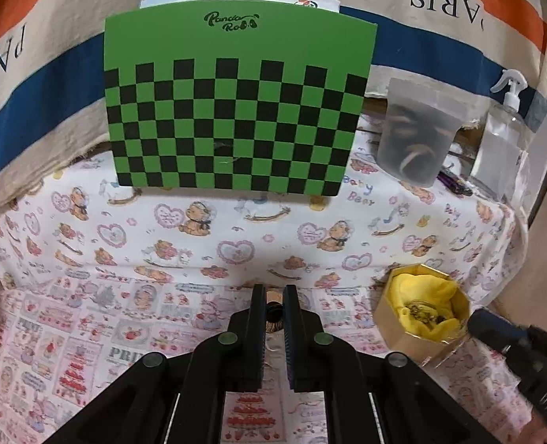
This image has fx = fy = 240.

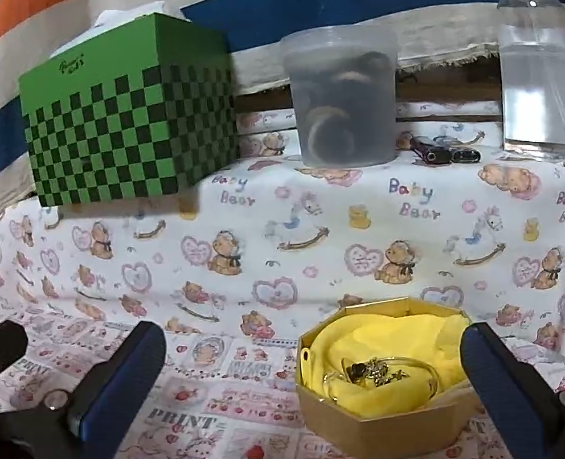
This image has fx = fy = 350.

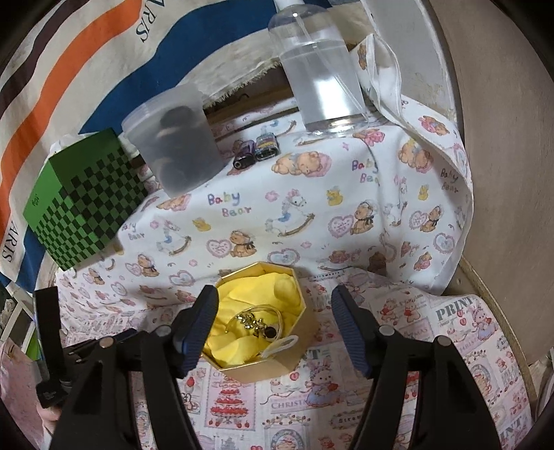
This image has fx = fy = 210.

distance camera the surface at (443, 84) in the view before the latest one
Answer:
approximately 33.7cm
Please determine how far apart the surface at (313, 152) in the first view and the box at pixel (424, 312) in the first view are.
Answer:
approximately 23.7cm
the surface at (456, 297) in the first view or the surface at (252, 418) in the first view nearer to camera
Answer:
the surface at (252, 418) in the first view
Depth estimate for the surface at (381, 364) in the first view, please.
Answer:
approximately 6.6cm
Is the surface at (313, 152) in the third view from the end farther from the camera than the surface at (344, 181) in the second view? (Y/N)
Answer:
N
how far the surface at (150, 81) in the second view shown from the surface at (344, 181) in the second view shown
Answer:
approximately 15.3cm
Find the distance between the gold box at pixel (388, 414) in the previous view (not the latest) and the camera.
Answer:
approximately 15.2cm
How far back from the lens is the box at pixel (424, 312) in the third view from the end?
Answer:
approximately 23.9cm
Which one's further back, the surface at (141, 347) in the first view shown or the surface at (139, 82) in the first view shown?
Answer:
the surface at (141, 347) in the first view shown
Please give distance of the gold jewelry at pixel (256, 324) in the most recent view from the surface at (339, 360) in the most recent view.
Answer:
approximately 8.9cm
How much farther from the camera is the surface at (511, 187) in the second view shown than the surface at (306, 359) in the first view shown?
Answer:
13.0cm
